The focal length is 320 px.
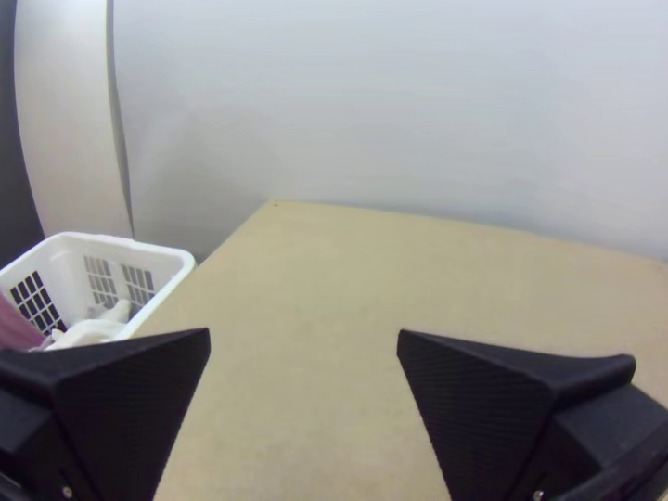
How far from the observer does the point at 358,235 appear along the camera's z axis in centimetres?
49.0

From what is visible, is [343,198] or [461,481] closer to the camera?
[461,481]

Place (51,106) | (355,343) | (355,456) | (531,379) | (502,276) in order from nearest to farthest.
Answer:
(531,379) → (355,456) → (355,343) → (502,276) → (51,106)

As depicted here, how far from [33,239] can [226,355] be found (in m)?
1.135

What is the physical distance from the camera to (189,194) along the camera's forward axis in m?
0.641

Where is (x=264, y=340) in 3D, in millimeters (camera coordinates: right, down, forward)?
(-64, 85, 290)

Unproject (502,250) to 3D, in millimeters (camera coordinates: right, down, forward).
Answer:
(274, -2, 469)

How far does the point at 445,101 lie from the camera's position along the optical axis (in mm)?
490

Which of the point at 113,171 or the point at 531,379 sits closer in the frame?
the point at 531,379

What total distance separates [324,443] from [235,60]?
1.974ft

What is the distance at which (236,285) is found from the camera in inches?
14.34

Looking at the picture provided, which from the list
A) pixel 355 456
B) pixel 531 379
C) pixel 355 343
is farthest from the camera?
pixel 355 343

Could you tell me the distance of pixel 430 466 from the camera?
0.181 meters

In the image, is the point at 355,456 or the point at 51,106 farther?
the point at 51,106

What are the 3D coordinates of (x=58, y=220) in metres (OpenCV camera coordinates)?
(-0.922, -0.110, 0.783)

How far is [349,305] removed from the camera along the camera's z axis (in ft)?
1.118

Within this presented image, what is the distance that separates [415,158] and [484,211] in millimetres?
171

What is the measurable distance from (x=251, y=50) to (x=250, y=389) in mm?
546

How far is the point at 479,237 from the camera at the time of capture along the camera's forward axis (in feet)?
1.668

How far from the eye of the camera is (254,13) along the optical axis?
453 mm

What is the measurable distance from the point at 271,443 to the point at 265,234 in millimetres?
338

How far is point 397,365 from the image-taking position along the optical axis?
0.268 meters

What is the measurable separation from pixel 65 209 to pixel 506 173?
119.9 centimetres
